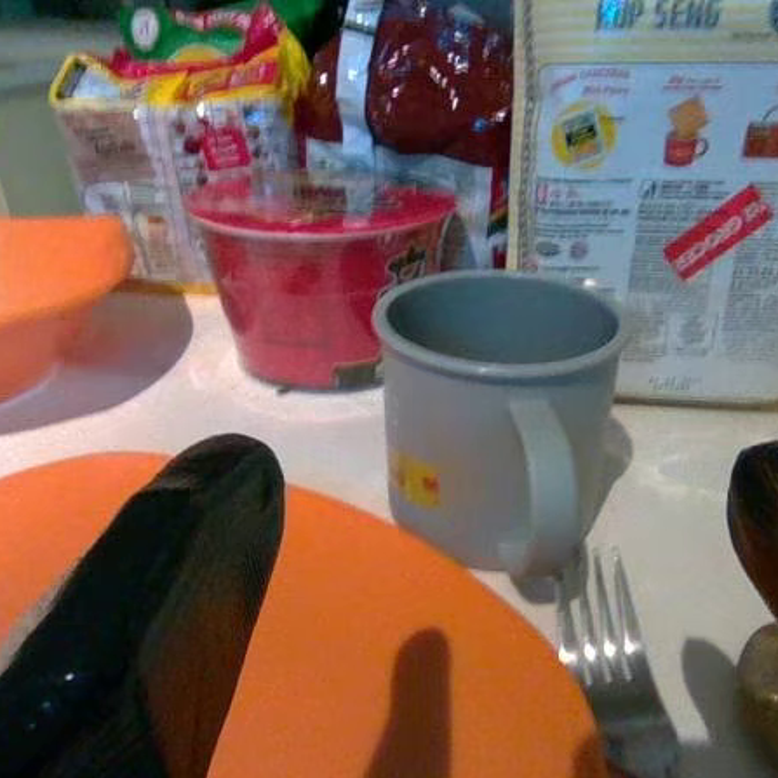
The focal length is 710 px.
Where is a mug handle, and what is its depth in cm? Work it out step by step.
Pixel: (549, 456)
Edge pixels: (538, 573), (548, 404)
Apparent size = √((548 - 538)² + (573 - 404)²) = 169 px
Physical size ≈ 4.7 cm
Depth = focal length × physical size / apparent size = 710 × 4.7 / 169 = 19.7 cm
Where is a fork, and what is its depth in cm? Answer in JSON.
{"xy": [603, 653], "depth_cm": 19.8}
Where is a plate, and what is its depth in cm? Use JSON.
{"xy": [402, 705], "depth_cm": 17.6}
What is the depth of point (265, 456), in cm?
9.0
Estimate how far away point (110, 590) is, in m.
0.062
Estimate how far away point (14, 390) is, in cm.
32.7
